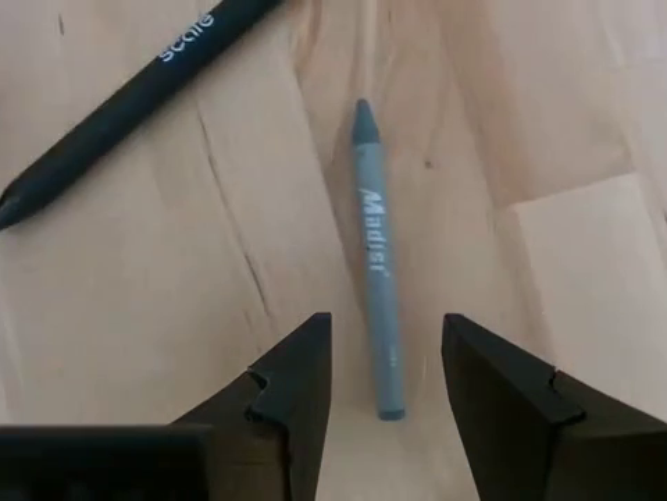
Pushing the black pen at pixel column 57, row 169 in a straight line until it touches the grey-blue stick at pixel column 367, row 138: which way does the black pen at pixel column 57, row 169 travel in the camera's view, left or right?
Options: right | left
right
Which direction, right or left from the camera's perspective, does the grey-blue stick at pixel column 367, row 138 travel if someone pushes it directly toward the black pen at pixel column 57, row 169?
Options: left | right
left
